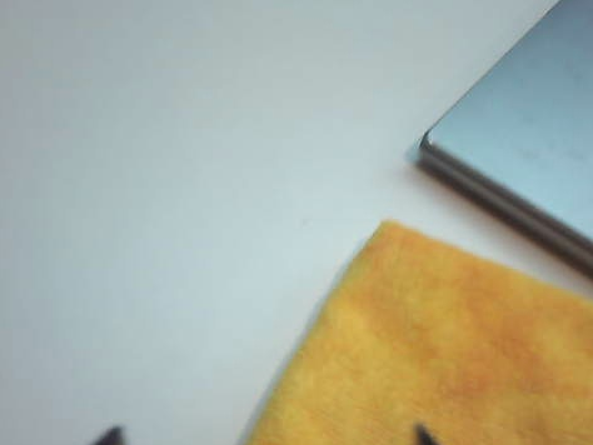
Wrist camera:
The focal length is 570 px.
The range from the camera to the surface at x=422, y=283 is nine inches.
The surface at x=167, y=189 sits ten inches from the camera.
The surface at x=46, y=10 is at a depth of thirteen inches.
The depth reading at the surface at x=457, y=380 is eight inches.
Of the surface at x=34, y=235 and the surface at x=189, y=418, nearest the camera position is the surface at x=189, y=418.
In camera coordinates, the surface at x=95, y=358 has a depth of eight inches.
